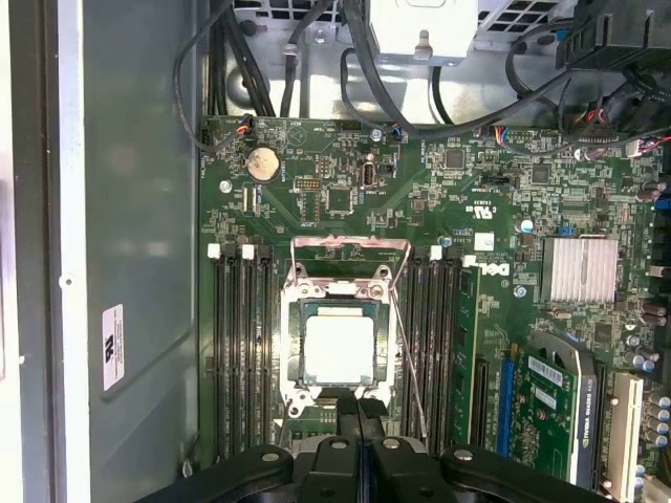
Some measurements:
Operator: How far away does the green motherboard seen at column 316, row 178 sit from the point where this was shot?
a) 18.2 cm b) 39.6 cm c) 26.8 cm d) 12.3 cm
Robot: c
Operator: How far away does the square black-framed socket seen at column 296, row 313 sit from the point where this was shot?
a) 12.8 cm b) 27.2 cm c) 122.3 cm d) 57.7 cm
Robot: b
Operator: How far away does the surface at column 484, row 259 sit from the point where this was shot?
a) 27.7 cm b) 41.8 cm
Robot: a
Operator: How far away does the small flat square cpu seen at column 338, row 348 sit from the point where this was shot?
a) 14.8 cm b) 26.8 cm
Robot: b
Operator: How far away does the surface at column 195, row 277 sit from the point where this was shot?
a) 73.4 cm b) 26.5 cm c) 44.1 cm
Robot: b
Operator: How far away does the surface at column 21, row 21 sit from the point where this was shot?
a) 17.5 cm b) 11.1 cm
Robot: b
